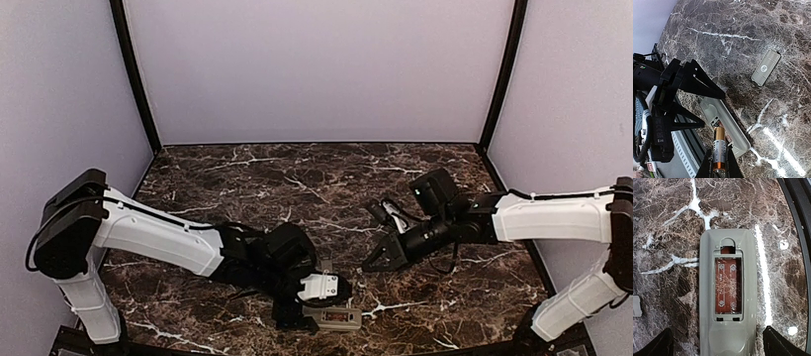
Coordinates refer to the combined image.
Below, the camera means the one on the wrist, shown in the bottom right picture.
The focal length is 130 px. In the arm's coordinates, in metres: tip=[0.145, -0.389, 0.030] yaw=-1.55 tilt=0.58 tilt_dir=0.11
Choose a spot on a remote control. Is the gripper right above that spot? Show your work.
Remote control: pixel (726, 326)
Spot straight below the gripper: (718, 334)
Offset right in the image: about 0.006 m
Offset up in the image: about 0.008 m
Image right, in the arm's axes = (cos(yaw), sin(yaw)) = (cos(-1.55), sin(-1.55)) = (0.021, -1.000)
Image up, in the arm's axes = (-sin(yaw), cos(yaw)) = (1.000, 0.021)
Move = offset right * image right + offset up * image up = 0.006 * (0.021, -1.000) + 0.008 * (1.000, 0.021) = (0.008, -0.006) m
Target = tip + move = (0.145, -0.389) + (0.008, -0.006) = (0.153, -0.395) m
Length of the move = sqrt(0.008^2 + (-0.006)^2) = 0.010 m
Lined up (within 0.02 m)? 0.010 < 0.02, so yes
